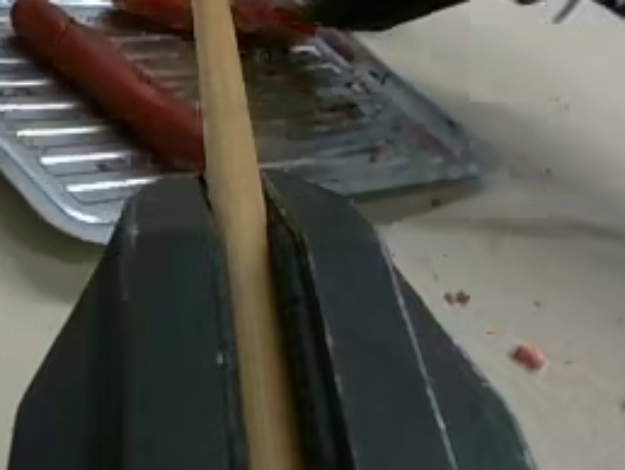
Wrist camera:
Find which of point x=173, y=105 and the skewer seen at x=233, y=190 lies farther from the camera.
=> point x=173, y=105
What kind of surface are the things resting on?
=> They are on a pale, off-white surface with some small crumbs scattered on it.
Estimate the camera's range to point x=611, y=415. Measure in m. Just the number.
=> 0.289
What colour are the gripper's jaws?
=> Dark grey, nearly black
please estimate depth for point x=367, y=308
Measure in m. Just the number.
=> 0.073
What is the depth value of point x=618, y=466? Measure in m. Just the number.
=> 0.271
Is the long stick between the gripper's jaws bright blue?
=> No, the stick between the jaws is a light tan, wood-like colour.
